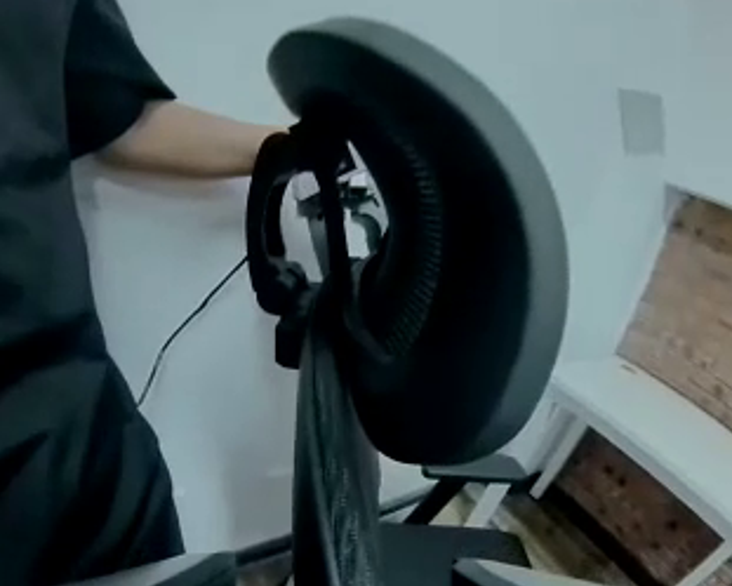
### Checking: how far is point <191, 293> from my camera right now?
approx. 54.6 cm

### Between point <620, 184> and point <107, 210>, what's closest to the camera?
point <107, 210>

### Along the viewing direction, how far away is point <128, 248>?
approx. 47.4 cm

### In this picture, how far from the camera is point <514, 493>?
approx. 130.9 cm

### Is point <196, 410> nearer to the point the photo was taken from than point <577, 158>?
yes

